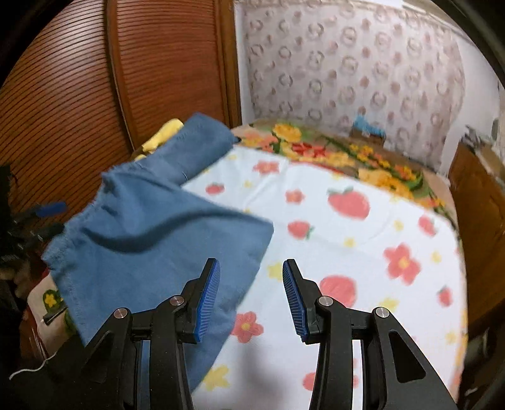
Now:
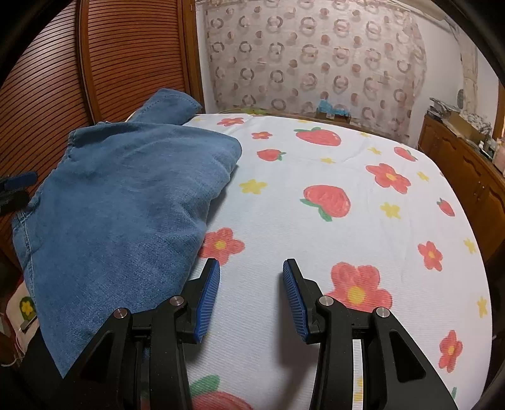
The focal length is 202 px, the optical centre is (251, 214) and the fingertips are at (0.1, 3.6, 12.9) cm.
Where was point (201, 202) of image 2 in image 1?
[234, 302]
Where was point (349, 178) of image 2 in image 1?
[364, 267]
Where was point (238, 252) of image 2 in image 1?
[258, 335]
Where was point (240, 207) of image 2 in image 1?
[265, 293]
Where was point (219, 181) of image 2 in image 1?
[250, 278]
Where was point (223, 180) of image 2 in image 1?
[253, 274]
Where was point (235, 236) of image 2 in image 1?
[257, 320]
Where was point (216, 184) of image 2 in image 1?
[247, 283]
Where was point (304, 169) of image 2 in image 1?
[326, 253]
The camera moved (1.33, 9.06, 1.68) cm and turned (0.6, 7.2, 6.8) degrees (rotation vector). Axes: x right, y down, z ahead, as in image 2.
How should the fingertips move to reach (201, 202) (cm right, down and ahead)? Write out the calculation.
Same point in image 1: (234, 302)
Lens distortion: small
Corrected for the turn = (234, 302) rotated by (-0.6, -7.2, -6.8) degrees = (219, 309)
Shift in y = 309 - 202 = 107 px
Pixels from centre = 309 - 214 = 95 px
Depth = (focal length * move down - pixels from centre * move ahead) / shift = (202 * 9.06 - 95 * 1.68) / 107 = (1830.12 - 159.6) / 107 = 1670.52 / 107 = 15.6 cm
Right of the camera = (x - centre x) * depth / focal length = (201 - 251) * 15.6 / 202 = -3.9 cm
Down from the camera = (y - centre y) * depth / focal length = (202 - 214) * 15.6 / 202 = -0.9 cm
Offset = (right, down, depth) - fingertips = (-3.9, -0.9, 15.6) - (0.1, 3.6, 12.9) = (-4.0, -4.5, 2.7) cm
Between the fingers? no
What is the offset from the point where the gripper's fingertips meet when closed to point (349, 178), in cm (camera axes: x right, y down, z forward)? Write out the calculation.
Same point in image 1: (364, 267)
Lens distortion: too large to triangulate
Depth ~ 21.2 cm
Right of the camera ~ 11.5 cm
Down from the camera ~ -4.1 cm
Offset = (right, down, depth) - fingertips = (11.5, -4.1, 21.2) - (0.1, 3.6, 12.9) = (11.4, -7.7, 8.3) cm
Between the fingers? no
